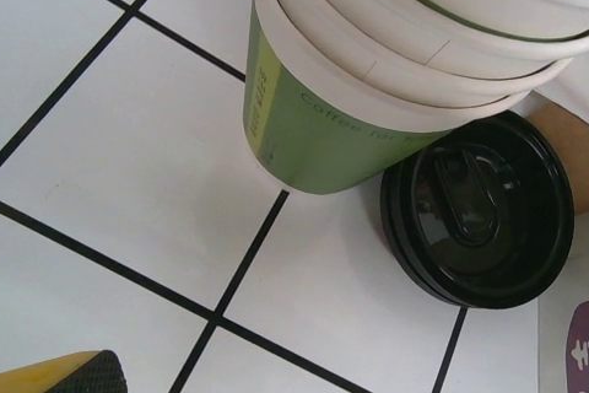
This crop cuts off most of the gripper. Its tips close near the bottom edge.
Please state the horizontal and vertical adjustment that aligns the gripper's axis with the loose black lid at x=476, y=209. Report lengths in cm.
right by 5.6 centimetres and down by 3.2 centimetres

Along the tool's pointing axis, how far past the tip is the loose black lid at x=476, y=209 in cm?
13.0 centimetres

